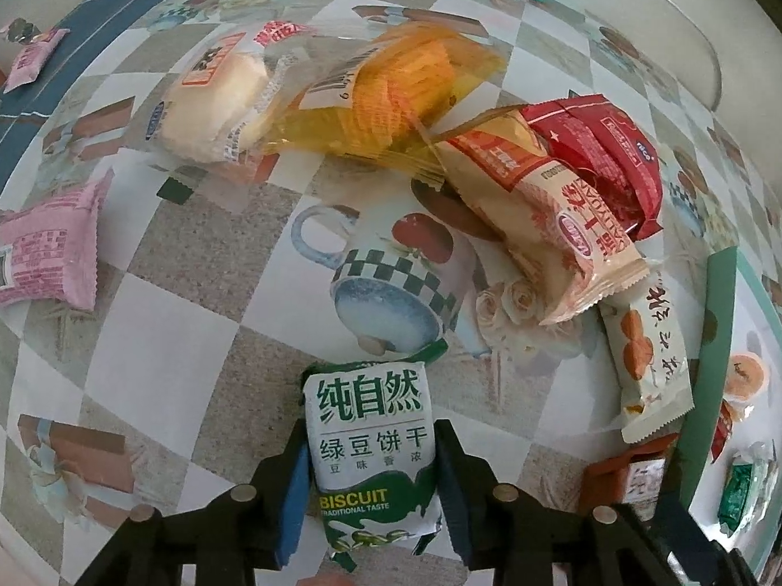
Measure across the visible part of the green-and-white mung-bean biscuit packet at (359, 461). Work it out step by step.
Physical span ≈ 3.8 cm
Edges: (313, 466), (434, 454)
Apparent span = √((434 − 313)² + (466 − 454)²) = 122 px
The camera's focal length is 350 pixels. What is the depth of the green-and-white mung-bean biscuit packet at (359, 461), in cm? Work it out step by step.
Depth = focal length × physical span / apparent span = 350 × 3.8 / 122 = 10.9 cm
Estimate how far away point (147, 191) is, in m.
0.131
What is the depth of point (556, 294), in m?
0.112
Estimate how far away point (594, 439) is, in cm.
13.6
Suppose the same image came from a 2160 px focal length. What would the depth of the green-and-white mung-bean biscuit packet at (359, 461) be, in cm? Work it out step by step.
Depth = focal length × physical span / apparent span = 2160 × 3.8 / 122 = 67.3 cm
